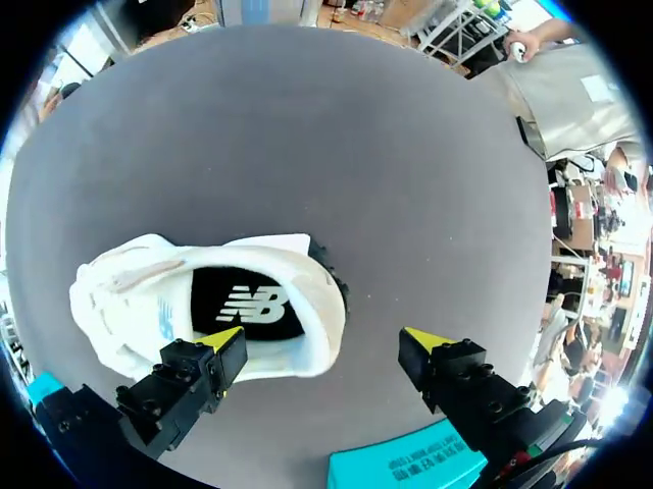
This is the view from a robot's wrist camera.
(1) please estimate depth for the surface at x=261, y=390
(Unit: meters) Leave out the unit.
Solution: 0.200
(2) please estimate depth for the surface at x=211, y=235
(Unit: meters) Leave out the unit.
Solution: 0.182
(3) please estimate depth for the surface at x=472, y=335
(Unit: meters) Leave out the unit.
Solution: 0.261
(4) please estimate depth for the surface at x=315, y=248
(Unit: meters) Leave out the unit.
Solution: 0.201
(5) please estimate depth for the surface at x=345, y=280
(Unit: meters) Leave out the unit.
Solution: 0.211
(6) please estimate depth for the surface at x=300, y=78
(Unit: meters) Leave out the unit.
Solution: 0.186
